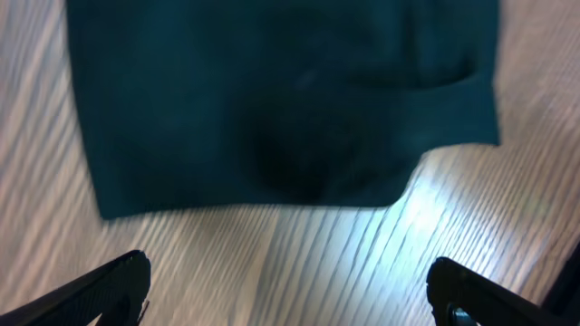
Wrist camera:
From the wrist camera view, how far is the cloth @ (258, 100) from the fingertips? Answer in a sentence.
Measured at the fingertips, my distance to the cloth is 0.107 meters.

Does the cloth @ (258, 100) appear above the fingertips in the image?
Yes.

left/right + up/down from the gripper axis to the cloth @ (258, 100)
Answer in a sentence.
To center the cloth @ (258, 100) on the tool axis, the gripper moves 0.018 meters left and 0.029 meters up.

